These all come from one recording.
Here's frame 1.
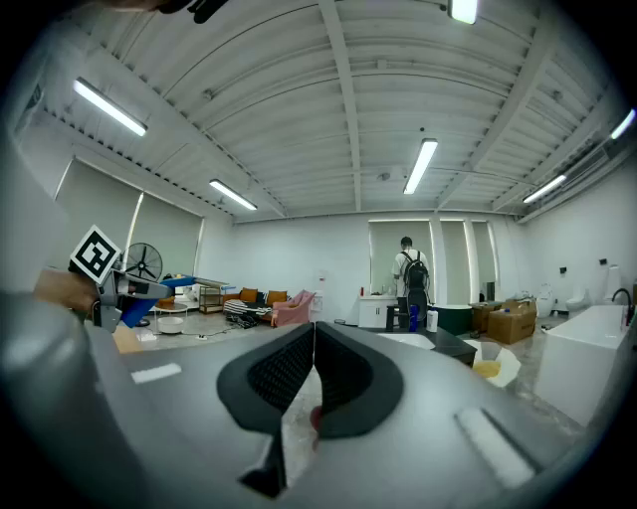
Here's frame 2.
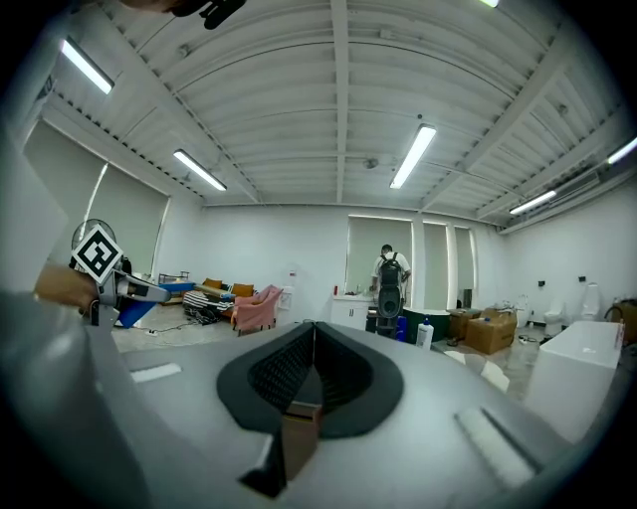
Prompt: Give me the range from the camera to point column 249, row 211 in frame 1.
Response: 3.44 m

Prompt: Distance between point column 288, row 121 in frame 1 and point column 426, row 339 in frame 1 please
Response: 2.14 m

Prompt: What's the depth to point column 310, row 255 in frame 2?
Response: 2.79 m

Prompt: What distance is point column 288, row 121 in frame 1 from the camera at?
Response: 1.28 m

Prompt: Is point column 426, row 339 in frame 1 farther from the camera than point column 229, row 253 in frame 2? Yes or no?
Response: no

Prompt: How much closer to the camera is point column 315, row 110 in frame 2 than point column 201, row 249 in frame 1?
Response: 1.71 m

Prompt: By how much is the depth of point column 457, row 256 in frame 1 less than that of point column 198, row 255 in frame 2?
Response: 0.40 m

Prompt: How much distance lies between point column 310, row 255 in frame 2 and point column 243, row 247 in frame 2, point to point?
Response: 1.40 m

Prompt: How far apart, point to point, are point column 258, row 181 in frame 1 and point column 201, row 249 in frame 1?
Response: 2.06 m

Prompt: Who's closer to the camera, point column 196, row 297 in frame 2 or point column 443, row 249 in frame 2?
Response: point column 196, row 297 in frame 2

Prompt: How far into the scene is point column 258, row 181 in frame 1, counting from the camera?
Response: 2.31 m

